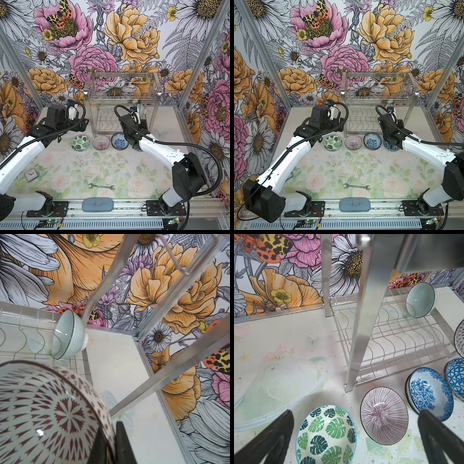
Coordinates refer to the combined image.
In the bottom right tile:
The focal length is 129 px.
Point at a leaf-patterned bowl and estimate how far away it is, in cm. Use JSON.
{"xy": [325, 434], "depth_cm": 30.6}
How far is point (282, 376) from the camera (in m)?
0.365
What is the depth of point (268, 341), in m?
0.410
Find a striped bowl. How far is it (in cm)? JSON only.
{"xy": [384, 416], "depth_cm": 33.5}
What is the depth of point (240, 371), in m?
0.359
